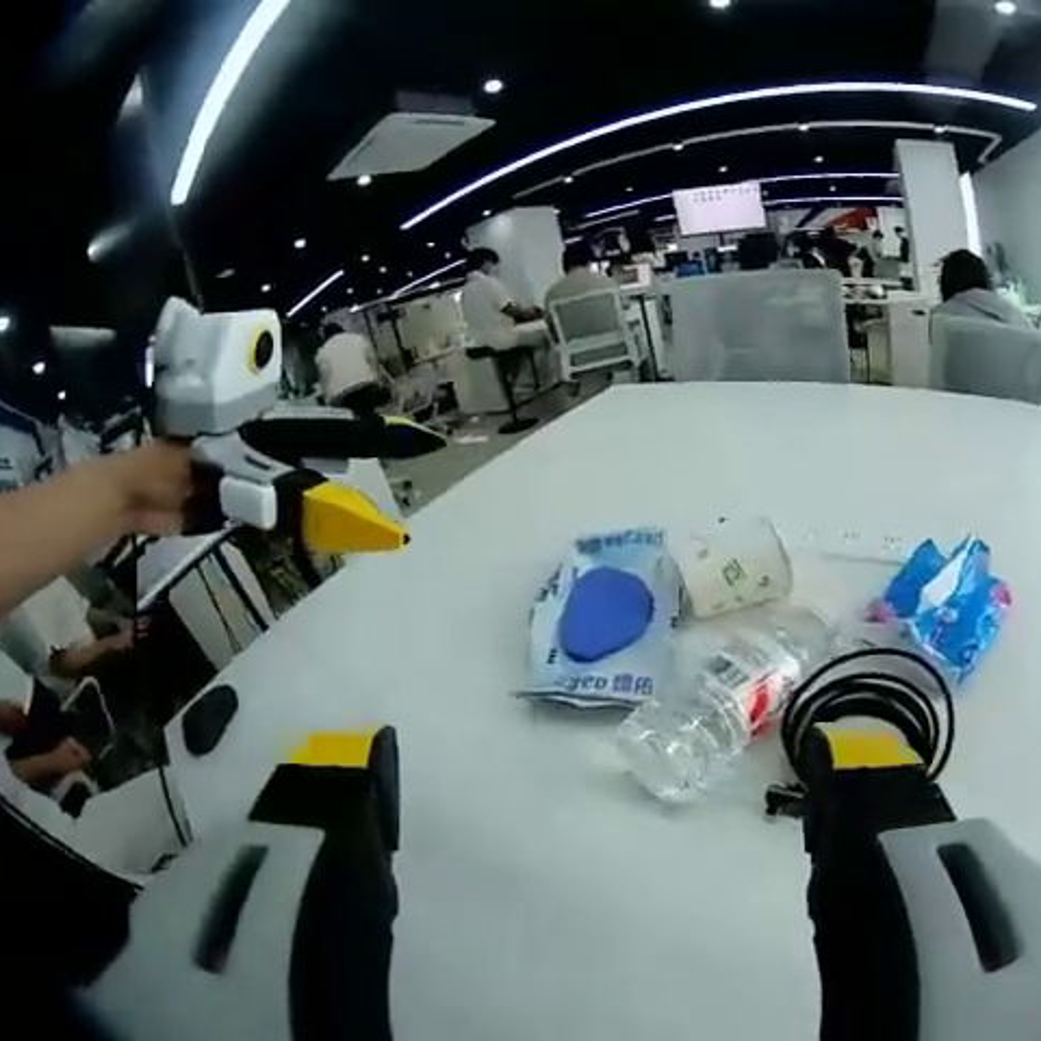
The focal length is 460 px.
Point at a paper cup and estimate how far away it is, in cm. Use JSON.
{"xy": [736, 564], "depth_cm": 34.8}
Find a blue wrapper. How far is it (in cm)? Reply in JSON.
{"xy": [948, 606], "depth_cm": 26.6}
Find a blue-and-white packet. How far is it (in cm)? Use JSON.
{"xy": [625, 677], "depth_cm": 32.2}
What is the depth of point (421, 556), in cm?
59.9
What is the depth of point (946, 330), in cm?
79.5
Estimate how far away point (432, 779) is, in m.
0.29
